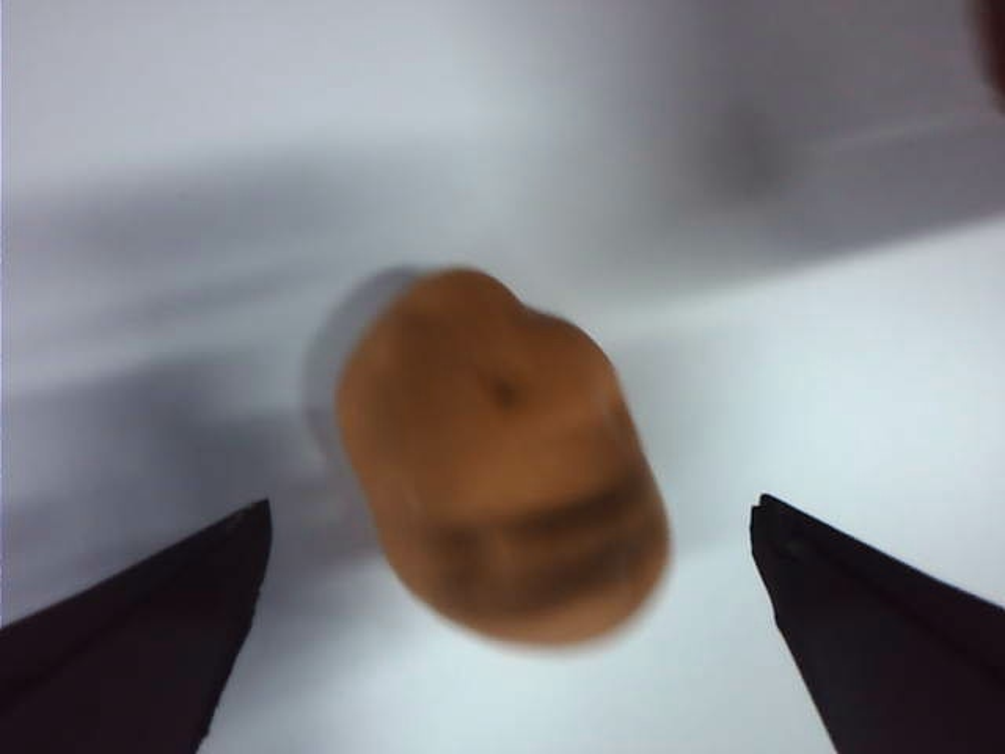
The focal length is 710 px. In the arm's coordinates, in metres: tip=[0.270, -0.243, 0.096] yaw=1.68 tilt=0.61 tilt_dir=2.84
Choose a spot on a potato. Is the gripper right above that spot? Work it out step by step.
Potato: pixel (498, 453)
Where the gripper would land: (480, 521)
Offset right in the picture ≈ 0.004 m
Offset up in the picture ≈ 0.015 m
Picture right, in the arm's axes = (cos(yaw), sin(yaw)) = (cos(1.68), sin(1.68)) = (-0.109, 0.994)
Picture up, in the arm's axes = (-sin(yaw), cos(yaw)) = (-0.994, -0.109)
Move = offset right * picture right + offset up * picture up = 0.004 * (-0.109, 0.994) + 0.015 * (-0.994, -0.109) = (-0.015, 0.002) m
New position = tip + move = (0.270, -0.243) + (-0.015, 0.002) = (0.255, -0.241) m
Distance to move = sqrt((-0.015)^2 + 0.002^2) = 0.015 m
Lined up (within 0.02 m)? 0.015 < 0.02, so yes
